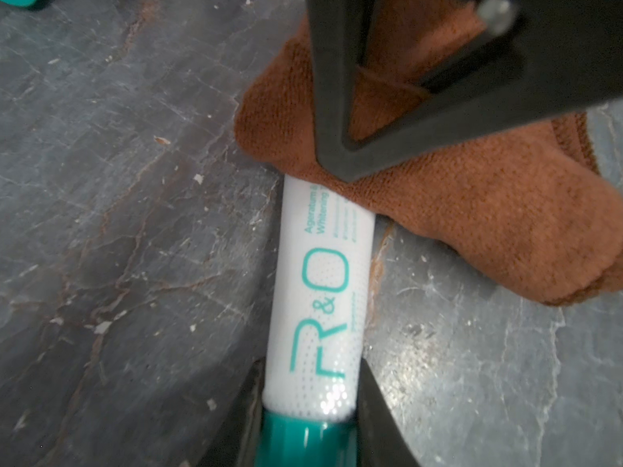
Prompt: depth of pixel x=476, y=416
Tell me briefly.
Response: Pixel x=476, y=416 has a depth from the camera of 105 millimeters.

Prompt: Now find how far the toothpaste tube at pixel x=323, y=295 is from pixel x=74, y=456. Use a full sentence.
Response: Measured point to point, pixel x=74, y=456 and the toothpaste tube at pixel x=323, y=295 are 92 millimeters apart.

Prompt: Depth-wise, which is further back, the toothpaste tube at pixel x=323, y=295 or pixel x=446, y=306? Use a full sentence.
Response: Between the toothpaste tube at pixel x=323, y=295 and pixel x=446, y=306, the more distant from the lens is pixel x=446, y=306.

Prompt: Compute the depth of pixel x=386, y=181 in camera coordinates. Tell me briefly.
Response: Pixel x=386, y=181 has a depth from the camera of 93 millimeters.

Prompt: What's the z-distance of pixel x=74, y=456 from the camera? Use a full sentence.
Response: Seen from the camera, pixel x=74, y=456 lies at a depth of 83 millimeters.

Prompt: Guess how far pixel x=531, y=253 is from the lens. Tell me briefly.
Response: The z-distance from the camera to pixel x=531, y=253 is 89 millimeters.

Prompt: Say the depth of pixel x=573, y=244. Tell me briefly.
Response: The distance from the camera to pixel x=573, y=244 is 86 millimeters.

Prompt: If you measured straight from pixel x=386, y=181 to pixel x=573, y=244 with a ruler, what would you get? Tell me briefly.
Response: Pixel x=386, y=181 and pixel x=573, y=244 sit about 60 millimeters from each other.

